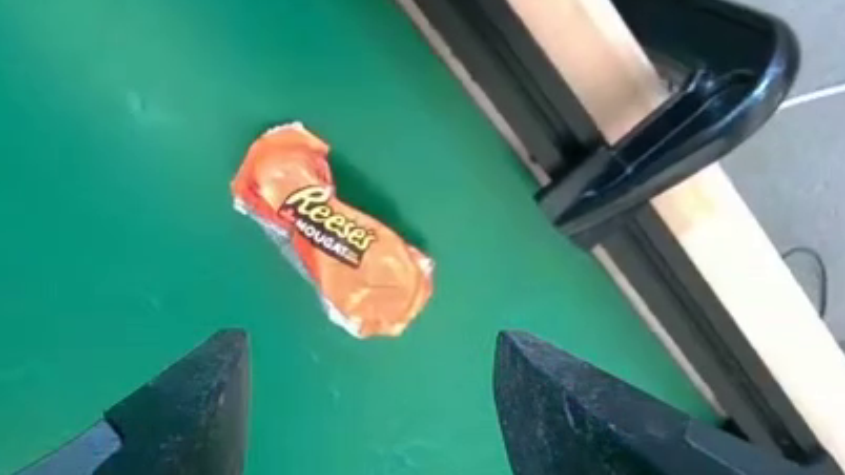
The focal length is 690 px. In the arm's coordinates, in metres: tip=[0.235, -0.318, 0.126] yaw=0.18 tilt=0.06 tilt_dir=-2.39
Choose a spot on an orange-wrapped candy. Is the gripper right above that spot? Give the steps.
Orange-wrapped candy: at (366, 270)
Going straight down, the gripper lands at: (373, 166)
Offset right in the picture ≈ -0.001 m
Offset up in the picture ≈ -0.028 m
Picture right, in the arm's axes = (cos(yaw), sin(yaw)) = (cos(0.18), sin(0.18)) = (0.984, 0.179)
Picture up, in the arm's axes = (-sin(yaw), cos(yaw)) = (-0.179, 0.984)
Move = offset right × picture right + offset up × picture up = -0.001 × (0.984, 0.179) + (-0.028) × (-0.179, 0.984) = (0.004, -0.028) m
New position = tip + move = (0.235, -0.318) + (0.004, -0.028) = (0.239, -0.346) m
Length of the move = √(0.004² + (-0.028)²) = 0.028 m
Lined up (within 0.02 m)? 0.028 ≥ 0.02, so no
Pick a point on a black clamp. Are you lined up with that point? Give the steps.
Black clamp: at (722, 49)
Going straight down, the gripper lands at: (373, 166)
Offset right in the picture ≈ 0.099 m
Offset up in the picture ≈ 0.039 m
Picture right, in the arm's axes = (cos(yaw), sin(yaw)) = (cos(0.18), sin(0.18)) = (0.984, 0.179)
Picture up, in the arm's axes = (-sin(yaw), cos(yaw)) = (-0.179, 0.984)
Move = offset right × picture right + offset up × picture up = 0.099 × (0.984, 0.179) + 0.039 × (-0.179, 0.984) = (0.090, 0.056) m
New position = tip + move = (0.235, -0.318) + (0.090, 0.056) = (0.325, -0.262) m
Length of the move = √(0.090² + 0.056²) = 0.106 m
Lined up (within 0.02 m)? 0.106 ≥ 0.02, so no
